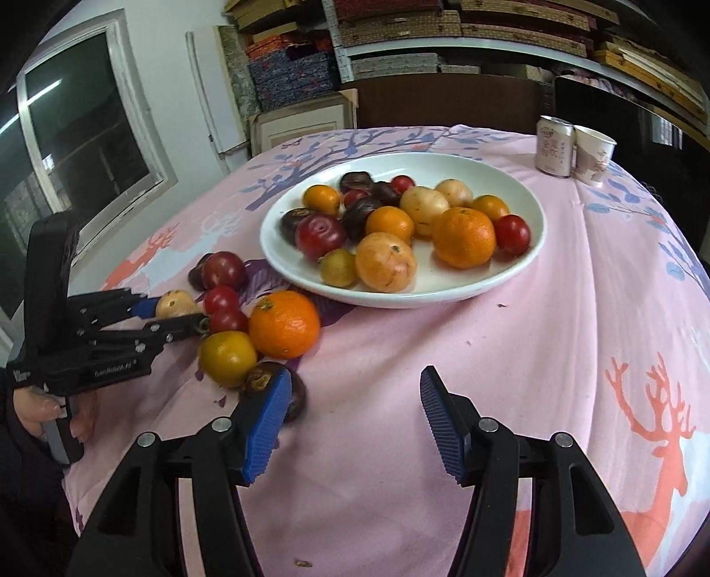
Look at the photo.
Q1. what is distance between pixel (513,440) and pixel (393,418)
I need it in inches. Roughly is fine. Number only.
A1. 3

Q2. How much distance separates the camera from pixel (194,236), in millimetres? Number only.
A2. 333

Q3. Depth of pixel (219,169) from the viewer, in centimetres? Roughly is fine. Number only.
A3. 125

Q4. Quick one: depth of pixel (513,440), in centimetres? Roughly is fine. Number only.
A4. 6

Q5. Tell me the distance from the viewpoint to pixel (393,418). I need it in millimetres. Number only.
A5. 134

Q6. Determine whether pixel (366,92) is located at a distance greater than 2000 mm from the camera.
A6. no

